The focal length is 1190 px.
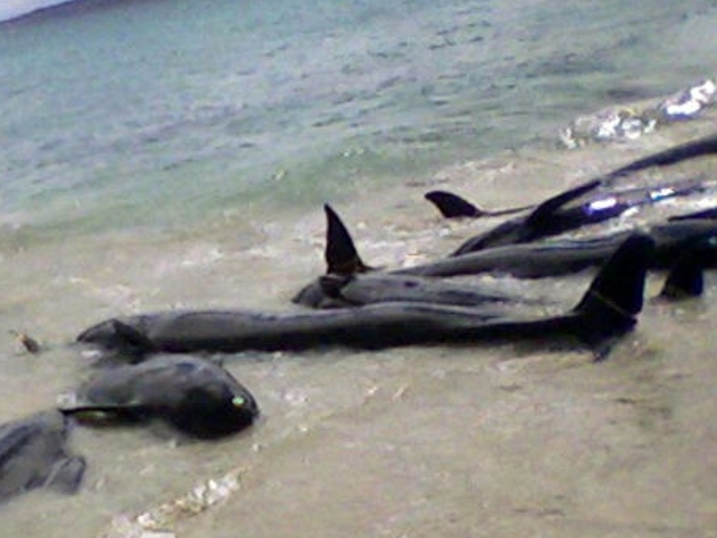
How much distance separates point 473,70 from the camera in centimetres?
2886

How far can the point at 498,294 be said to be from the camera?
917cm

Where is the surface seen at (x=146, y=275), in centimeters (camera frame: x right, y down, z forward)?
(-241, 7, 1340)

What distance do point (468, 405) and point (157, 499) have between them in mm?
2027

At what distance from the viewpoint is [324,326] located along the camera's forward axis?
8998 mm

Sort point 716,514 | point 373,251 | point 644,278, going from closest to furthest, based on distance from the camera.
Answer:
point 716,514 < point 644,278 < point 373,251

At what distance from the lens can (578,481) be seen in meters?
6.06

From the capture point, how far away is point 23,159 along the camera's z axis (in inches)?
1095

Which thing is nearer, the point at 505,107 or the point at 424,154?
the point at 424,154

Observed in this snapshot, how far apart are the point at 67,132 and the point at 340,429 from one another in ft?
86.7

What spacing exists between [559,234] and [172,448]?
533 centimetres

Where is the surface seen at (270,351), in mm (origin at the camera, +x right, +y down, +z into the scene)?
(-674, 632, 9068)

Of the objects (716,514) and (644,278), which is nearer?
(716,514)

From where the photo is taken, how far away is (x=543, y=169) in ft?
53.0

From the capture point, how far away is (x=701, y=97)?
19267mm

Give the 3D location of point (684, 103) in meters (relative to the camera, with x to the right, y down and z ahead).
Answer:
(5.04, -2.56, 18.88)

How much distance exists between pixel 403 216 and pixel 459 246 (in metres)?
2.37

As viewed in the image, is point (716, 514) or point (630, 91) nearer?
point (716, 514)

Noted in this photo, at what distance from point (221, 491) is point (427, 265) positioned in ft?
13.5

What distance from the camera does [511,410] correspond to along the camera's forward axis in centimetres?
729

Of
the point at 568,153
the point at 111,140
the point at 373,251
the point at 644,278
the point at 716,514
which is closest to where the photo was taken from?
the point at 716,514

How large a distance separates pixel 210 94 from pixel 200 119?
20.4ft

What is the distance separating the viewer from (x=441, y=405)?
24.9 ft
